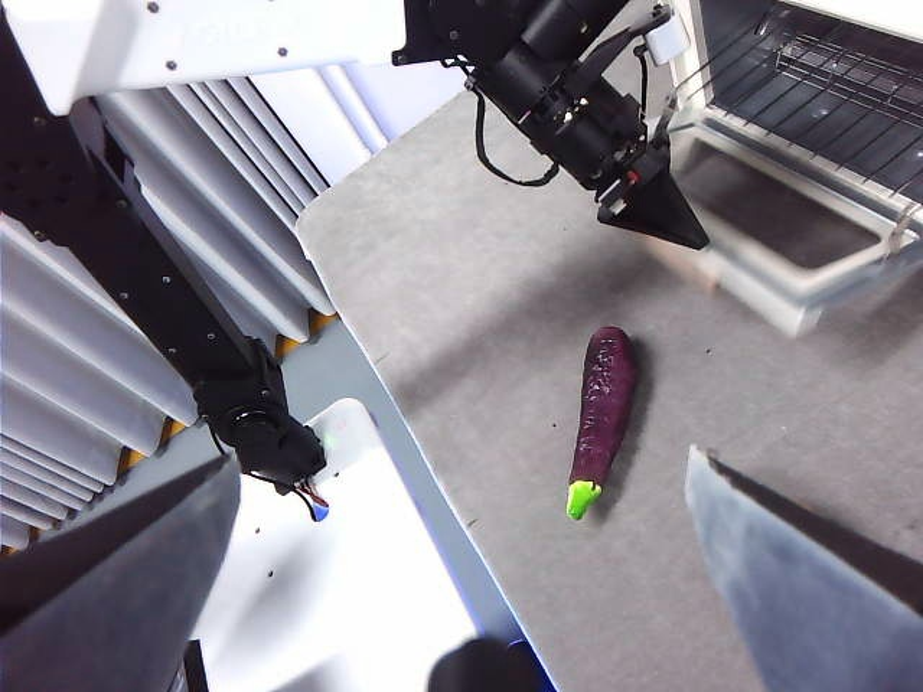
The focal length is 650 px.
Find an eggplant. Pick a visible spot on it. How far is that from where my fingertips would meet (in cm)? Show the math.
Where the fingertips would meet: at (472, 469), depth ≈ 13.4 cm
Eggplant: at (610, 371), depth ≈ 53.4 cm
Forward = object depth − fingertip depth = 53.4 − 13.4 = 40.0 cm
Right of the fingertips ≈ 11.3 cm
Down from the fingertips ≈ -0.3 cm
Distance = √(forward² + right² + down²) = √(40.0² + 11.3² + (-0.3)²) = 41.6 cm
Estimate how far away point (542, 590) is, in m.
0.493
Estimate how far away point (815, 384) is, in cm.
50.0
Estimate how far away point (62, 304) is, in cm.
155.6
